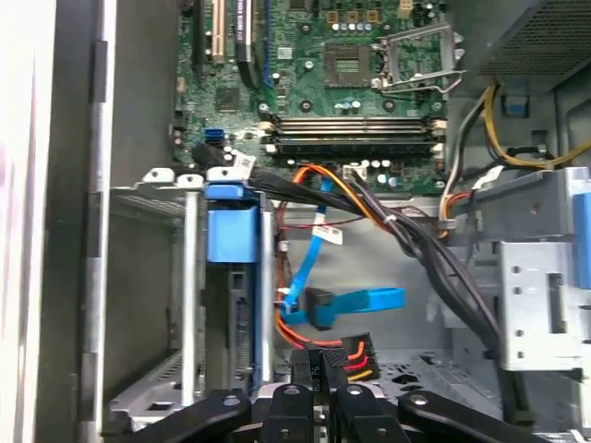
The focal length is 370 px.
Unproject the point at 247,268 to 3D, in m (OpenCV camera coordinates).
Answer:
(-0.024, 0.022, 0.187)

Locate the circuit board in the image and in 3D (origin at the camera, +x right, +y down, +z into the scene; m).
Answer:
[351,83], at (0.053, -0.129, 0.330)

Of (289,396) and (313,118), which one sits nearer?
(289,396)

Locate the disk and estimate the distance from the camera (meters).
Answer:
(242,323), 0.186 meters

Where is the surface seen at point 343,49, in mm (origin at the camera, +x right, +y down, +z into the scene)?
(46, -162, 334)

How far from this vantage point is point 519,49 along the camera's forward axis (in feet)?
0.861

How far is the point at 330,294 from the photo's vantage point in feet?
0.682

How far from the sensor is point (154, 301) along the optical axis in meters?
0.292

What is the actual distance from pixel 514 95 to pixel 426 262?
0.698 feet

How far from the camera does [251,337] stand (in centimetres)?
18.8

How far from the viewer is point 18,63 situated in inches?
14.24

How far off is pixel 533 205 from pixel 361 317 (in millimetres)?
177

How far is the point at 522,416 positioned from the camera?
0.559ft

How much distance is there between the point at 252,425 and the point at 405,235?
0.190 m

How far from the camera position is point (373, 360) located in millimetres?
189

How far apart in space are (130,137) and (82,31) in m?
0.071

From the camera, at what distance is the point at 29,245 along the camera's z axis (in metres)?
0.347

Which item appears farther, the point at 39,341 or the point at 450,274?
the point at 450,274

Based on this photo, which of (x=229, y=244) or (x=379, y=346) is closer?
(x=229, y=244)
